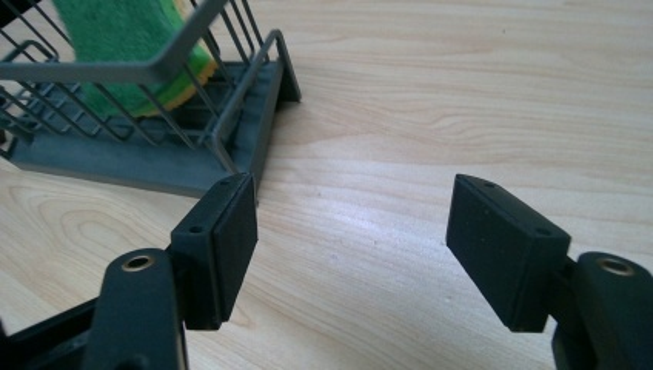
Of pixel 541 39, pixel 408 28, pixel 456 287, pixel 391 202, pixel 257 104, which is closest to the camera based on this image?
pixel 456 287

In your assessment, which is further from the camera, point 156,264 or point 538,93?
point 538,93

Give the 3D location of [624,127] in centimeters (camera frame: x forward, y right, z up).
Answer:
(18.5, 16.7, 3.3)

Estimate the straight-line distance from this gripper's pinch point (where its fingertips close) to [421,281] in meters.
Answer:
0.074

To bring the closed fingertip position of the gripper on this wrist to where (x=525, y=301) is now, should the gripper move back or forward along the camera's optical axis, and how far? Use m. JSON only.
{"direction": "back", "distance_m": 0.039}

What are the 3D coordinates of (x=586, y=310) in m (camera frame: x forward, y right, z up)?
(0.060, 0.048, -0.023)

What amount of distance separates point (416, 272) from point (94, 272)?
0.632ft

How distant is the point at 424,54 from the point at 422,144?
0.287 feet

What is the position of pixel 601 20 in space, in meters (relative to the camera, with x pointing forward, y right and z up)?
(0.234, 0.194, 0.116)

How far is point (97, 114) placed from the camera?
18.8cm

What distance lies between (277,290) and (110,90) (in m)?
0.137

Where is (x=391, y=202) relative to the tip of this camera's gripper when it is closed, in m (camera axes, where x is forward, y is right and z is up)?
(0.076, 0.029, -0.001)

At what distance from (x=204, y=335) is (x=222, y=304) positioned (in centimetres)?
11.3

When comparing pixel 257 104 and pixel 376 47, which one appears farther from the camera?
pixel 376 47

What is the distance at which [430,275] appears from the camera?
164mm

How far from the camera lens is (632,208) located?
161 millimetres

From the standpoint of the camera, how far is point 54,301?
0.657 ft

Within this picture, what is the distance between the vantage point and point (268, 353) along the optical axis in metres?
0.160

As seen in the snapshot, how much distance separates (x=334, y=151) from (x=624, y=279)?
0.550 ft

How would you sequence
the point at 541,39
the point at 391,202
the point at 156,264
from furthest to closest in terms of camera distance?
the point at 541,39, the point at 391,202, the point at 156,264

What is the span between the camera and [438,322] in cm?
15.2

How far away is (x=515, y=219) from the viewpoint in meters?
0.077

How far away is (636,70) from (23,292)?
1.329ft

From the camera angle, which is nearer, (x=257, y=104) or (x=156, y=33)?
(x=156, y=33)

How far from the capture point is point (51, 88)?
265 millimetres

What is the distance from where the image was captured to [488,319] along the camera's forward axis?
0.489 feet

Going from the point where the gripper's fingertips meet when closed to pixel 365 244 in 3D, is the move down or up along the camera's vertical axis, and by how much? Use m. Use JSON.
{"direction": "down", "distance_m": 0.023}
